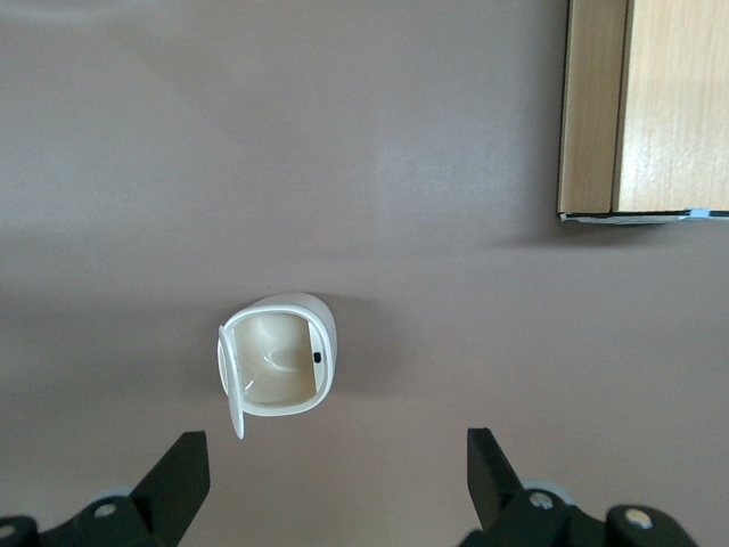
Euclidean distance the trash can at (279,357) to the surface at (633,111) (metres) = 0.496
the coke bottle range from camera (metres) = no coke bottle in view
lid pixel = (229,382)
